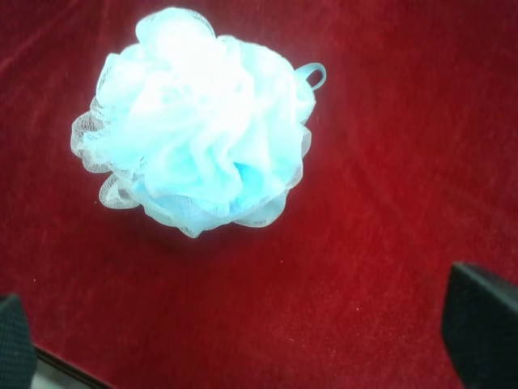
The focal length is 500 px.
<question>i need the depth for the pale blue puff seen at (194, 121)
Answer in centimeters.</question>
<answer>I'd estimate 26.9 cm.</answer>
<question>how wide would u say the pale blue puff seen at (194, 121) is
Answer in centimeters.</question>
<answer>Maybe 13.4 cm.</answer>
